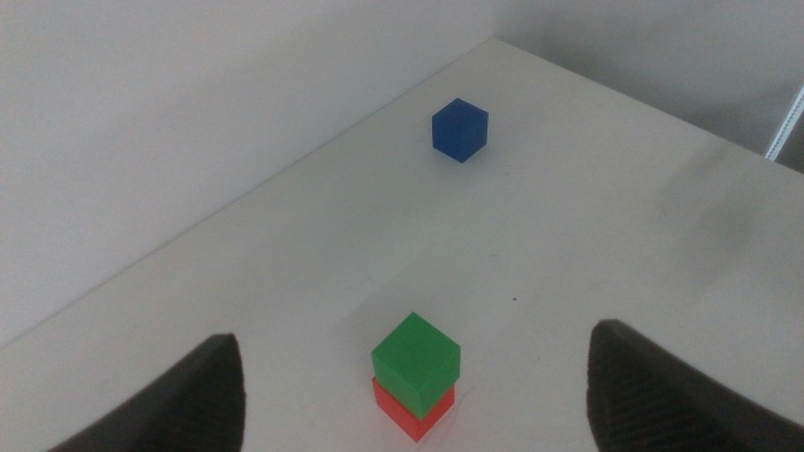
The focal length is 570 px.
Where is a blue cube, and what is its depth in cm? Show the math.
Position in the image: (461, 119)
Endpoints: (433, 116), (485, 143)
Size in pixels = √((485 − 433)² + (143 − 116)²) = 59 px
True size ≈ 7.8 cm
Distance from the camera = focal length × true size / size in pixels = 570 × 7.8 / 59 = 75.4 cm
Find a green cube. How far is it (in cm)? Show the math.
Position in the image: (417, 355)
Endpoints: (387, 336), (446, 389)
Size in pixels = √((446 − 387)² + (389 − 336)²) = 79 px
True size ≈ 6.3 cm
Distance from the camera = focal length × true size / size in pixels = 570 × 6.3 / 79 = 45.5 cm
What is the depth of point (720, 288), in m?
0.571
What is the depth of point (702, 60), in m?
0.834
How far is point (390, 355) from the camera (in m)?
0.425
